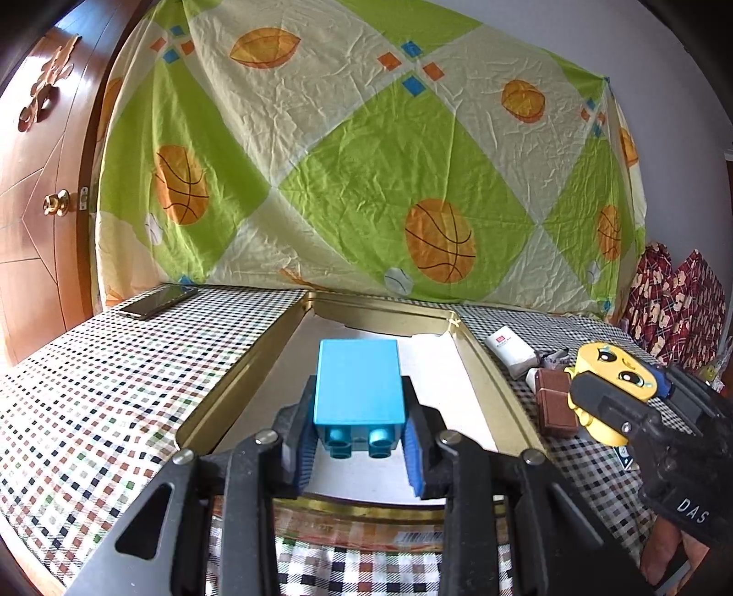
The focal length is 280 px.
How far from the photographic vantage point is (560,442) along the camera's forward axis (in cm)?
18.4

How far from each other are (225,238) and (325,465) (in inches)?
17.84

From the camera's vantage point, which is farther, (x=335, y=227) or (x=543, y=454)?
(x=335, y=227)

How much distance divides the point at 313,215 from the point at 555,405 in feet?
1.514

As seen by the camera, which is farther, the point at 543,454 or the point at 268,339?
the point at 268,339

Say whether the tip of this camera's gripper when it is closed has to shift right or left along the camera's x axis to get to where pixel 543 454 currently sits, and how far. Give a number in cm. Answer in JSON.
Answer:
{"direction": "right", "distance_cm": 5.5}

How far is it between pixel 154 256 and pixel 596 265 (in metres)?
1.075

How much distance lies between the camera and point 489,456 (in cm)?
6.6

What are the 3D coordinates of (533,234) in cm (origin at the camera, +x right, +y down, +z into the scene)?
(38.5, -17.5, 51.0)

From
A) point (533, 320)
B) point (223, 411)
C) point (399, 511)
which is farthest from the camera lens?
point (533, 320)

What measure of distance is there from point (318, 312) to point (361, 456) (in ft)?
0.749

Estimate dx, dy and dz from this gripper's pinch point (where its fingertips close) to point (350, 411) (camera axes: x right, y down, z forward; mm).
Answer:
(-2, -2, -41)

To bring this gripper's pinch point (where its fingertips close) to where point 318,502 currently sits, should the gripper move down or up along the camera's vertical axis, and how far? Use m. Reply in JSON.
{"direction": "down", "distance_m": 0.039}

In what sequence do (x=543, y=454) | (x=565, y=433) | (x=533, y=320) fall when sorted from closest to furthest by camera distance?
(x=543, y=454) → (x=565, y=433) → (x=533, y=320)

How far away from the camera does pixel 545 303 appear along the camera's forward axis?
56.9cm

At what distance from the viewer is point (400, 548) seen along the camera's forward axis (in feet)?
0.340

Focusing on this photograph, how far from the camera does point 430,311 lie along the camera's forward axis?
0.355 metres

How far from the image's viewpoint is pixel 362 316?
368 mm

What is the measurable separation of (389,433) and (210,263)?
0.496 metres

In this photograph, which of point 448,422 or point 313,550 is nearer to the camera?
point 313,550

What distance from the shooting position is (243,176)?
43.9 centimetres

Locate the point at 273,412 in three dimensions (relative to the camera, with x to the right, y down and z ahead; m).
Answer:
(-0.064, 0.075, 0.195)

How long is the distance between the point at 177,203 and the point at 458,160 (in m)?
0.538

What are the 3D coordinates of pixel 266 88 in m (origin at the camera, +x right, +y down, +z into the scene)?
(-0.168, -0.410, 0.368)

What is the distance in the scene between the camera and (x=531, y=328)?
480 millimetres

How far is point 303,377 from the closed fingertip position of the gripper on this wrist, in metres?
0.128

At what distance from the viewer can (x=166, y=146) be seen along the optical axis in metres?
0.371
